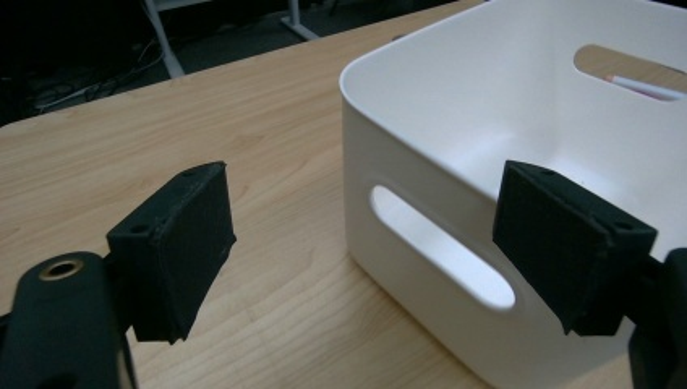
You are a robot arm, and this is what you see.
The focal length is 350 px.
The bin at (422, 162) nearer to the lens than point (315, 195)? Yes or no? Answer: yes
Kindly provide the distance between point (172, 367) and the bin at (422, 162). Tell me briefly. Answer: Measured in 3D, the distance from point (172, 367) to the bin at (422, 162) is 0.203 m.
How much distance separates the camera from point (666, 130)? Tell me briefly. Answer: The camera sees point (666, 130) at a depth of 0.279 m.
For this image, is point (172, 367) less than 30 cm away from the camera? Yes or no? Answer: yes
